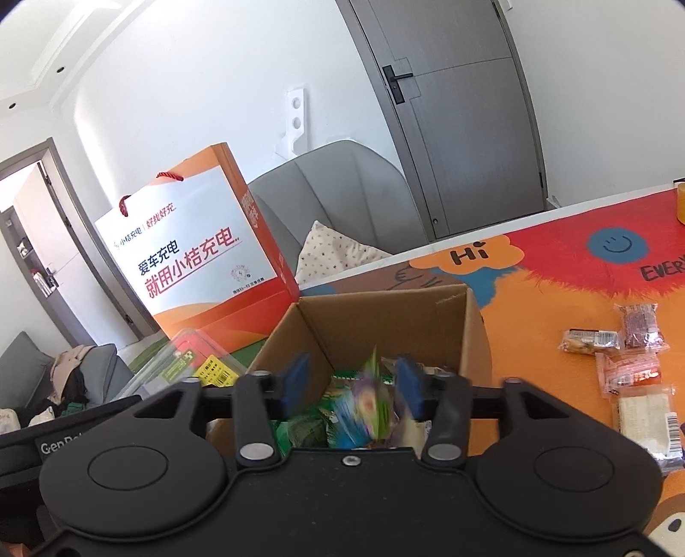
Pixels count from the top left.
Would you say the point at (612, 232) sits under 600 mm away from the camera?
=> yep
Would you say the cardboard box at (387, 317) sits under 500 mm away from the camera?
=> yep
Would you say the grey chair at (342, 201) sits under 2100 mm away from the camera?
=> yep
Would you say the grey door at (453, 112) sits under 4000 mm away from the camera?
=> yep
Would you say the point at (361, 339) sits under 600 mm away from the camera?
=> yep
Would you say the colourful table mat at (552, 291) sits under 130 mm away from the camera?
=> nope
